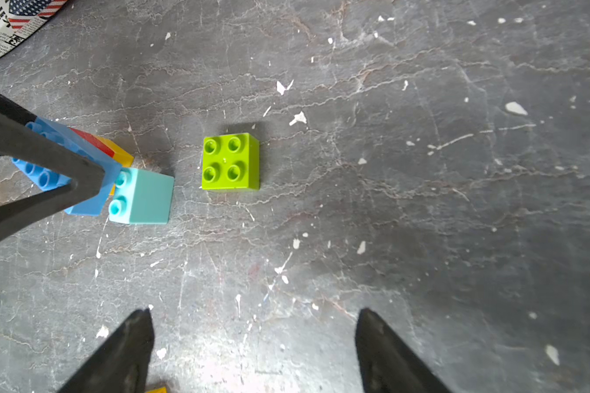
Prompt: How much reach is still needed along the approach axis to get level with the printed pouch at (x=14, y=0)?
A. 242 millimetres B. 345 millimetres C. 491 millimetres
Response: A.

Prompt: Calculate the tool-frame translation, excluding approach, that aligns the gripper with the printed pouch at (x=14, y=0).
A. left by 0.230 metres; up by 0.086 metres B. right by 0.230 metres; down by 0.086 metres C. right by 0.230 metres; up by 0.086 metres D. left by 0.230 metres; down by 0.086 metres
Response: A.

